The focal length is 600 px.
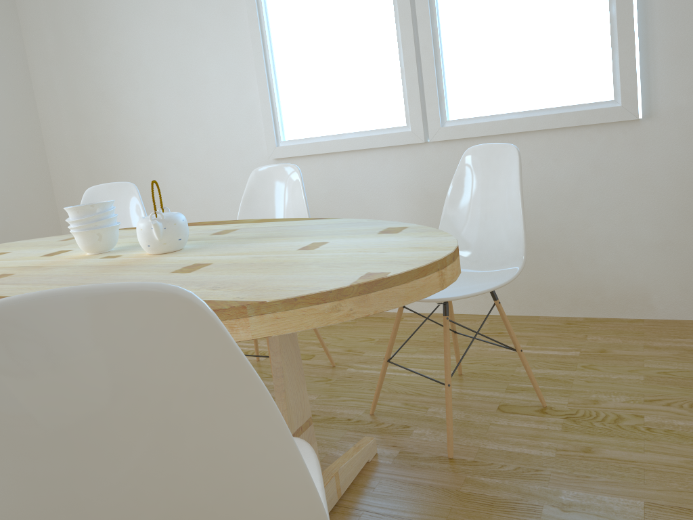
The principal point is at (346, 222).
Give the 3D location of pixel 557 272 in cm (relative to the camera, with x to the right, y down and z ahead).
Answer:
(100, 24, 285)

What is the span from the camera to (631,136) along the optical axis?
2.60 metres

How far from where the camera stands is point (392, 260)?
4.19 ft

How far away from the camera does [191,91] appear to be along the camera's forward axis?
358cm

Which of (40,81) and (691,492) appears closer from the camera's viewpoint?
(691,492)

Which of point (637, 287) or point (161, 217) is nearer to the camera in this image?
point (161, 217)

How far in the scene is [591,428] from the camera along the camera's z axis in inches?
73.8

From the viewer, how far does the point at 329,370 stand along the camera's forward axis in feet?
8.48

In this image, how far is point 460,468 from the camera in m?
1.75

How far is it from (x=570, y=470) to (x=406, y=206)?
1669 millimetres

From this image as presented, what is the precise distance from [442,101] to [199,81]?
4.92ft

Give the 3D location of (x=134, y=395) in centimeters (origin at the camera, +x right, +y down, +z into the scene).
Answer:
(-21, 17, 59)

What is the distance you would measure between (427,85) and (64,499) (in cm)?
255

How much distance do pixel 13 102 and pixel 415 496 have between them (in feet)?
12.3

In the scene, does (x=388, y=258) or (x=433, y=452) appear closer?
(x=388, y=258)

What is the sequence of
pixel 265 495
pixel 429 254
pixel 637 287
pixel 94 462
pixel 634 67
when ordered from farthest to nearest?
pixel 637 287 → pixel 634 67 → pixel 429 254 → pixel 265 495 → pixel 94 462

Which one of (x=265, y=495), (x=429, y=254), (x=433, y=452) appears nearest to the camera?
(x=265, y=495)

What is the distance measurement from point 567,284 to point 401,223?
4.74 ft

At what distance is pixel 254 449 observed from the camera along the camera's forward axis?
0.66 meters

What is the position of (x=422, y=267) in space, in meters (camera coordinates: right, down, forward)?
(0.15, 0.09, 1.20)

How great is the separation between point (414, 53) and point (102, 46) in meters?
2.12

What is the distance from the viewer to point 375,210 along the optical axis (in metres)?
3.20

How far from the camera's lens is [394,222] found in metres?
1.76
